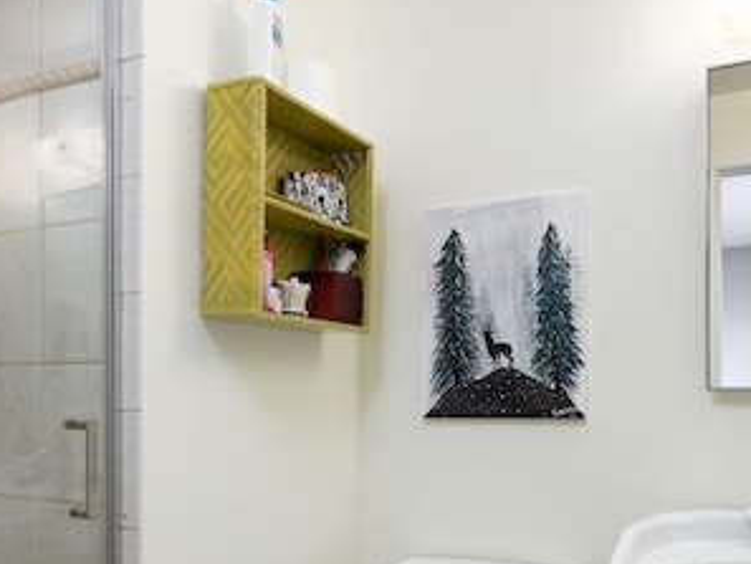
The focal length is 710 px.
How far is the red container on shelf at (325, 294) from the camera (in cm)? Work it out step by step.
Endpoints: (297, 278), (361, 278)
Physical span ≈ 14.4 cm
Span in the image = 361 − 297 = 64 px
Distance from the camera = focal length × physical span / span in the image = 710 × 14.4 / 64 = 159.8 cm
